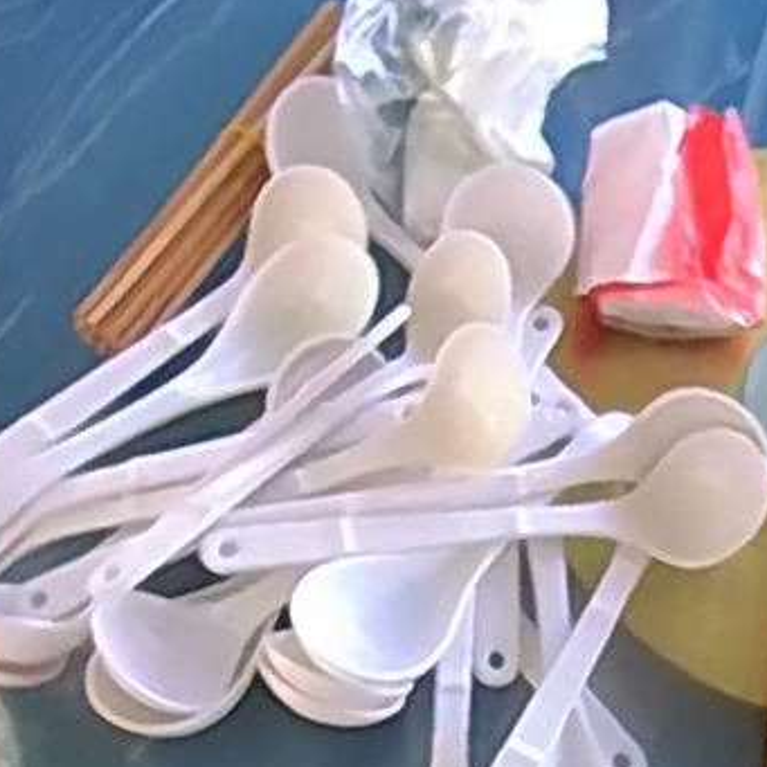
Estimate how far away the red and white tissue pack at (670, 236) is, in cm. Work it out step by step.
Endpoints: (666, 102), (666, 339)
True size: about 13.5 cm
Apparent size = 339 - 102 = 237 px
Focal length: about 1440 px
Depth = focal length * true size / apparent size = 1440 * 13.5 / 237 = 82.0 cm
